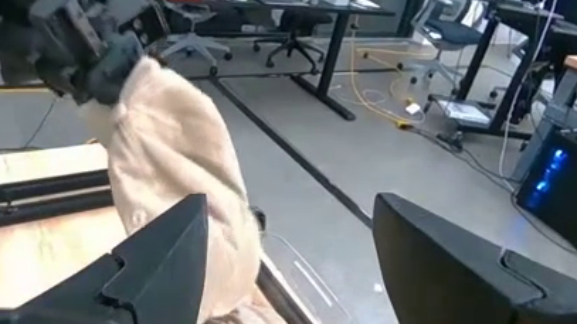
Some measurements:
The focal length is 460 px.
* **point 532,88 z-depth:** 10.3 feet
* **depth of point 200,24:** 12.4 feet
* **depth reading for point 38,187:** 2.2 feet
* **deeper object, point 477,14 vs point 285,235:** Point 477,14
